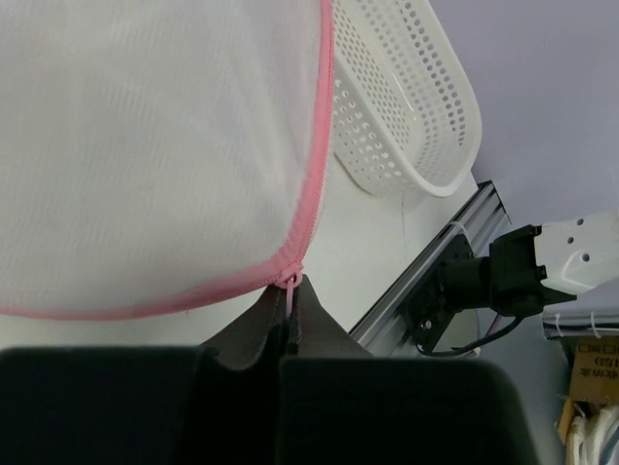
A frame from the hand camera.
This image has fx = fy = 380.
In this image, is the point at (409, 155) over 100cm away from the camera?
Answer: Nope
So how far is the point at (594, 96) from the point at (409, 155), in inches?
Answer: 11.5in
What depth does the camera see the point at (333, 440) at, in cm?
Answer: 2.9cm
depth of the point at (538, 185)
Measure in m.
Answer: 0.650m
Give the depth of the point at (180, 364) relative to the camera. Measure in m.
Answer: 0.033m
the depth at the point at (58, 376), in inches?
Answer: 1.3in
